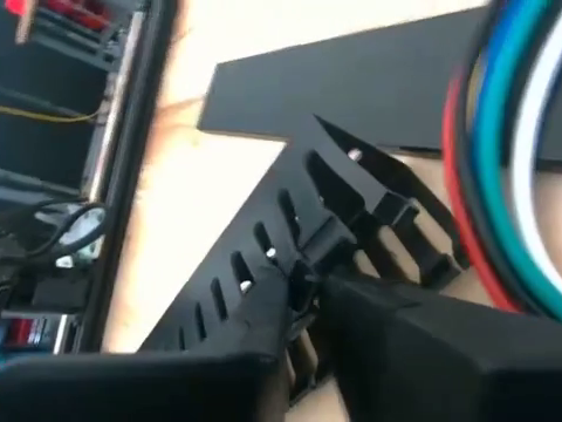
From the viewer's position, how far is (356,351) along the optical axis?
0.07m

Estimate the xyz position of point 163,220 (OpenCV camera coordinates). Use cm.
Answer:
(-9.5, 0.8, 30.3)

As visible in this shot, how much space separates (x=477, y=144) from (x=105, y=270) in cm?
34.2

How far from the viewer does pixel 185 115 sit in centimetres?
31.8

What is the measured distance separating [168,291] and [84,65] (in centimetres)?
416.0

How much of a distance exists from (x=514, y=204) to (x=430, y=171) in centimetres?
3.2

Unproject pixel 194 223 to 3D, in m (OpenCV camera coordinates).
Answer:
(-0.060, 0.009, 0.262)

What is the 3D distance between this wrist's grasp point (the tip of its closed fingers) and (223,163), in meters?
0.16

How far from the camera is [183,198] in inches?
11.18

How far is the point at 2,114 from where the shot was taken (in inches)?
123.84

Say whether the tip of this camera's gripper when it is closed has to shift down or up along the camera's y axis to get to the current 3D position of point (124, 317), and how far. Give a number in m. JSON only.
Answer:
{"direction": "down", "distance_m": 0.073}

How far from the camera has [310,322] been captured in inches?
3.96

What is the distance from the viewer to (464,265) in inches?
4.69

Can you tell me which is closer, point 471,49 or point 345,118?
point 471,49

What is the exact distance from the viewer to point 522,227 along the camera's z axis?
109mm

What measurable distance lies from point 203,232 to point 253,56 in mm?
120

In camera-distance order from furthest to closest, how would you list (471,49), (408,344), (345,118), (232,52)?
(232,52) > (345,118) > (471,49) > (408,344)

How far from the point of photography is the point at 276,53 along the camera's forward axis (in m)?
0.23

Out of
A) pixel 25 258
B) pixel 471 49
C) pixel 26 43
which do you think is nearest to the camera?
pixel 471 49

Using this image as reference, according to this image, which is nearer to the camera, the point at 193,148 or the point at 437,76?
the point at 437,76

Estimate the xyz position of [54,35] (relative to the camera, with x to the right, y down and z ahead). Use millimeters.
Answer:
(-2076, -1602, 3359)

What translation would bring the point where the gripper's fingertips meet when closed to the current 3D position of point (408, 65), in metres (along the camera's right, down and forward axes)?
(0.045, -0.077, 0.044)

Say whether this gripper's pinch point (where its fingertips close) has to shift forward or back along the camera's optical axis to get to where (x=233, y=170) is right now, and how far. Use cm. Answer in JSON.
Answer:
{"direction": "forward", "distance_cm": 13.0}

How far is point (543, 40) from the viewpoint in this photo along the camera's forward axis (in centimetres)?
11.7

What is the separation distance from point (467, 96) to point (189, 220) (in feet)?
0.64

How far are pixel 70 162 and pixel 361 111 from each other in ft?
12.64

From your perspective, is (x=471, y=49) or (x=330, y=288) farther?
(x=471, y=49)
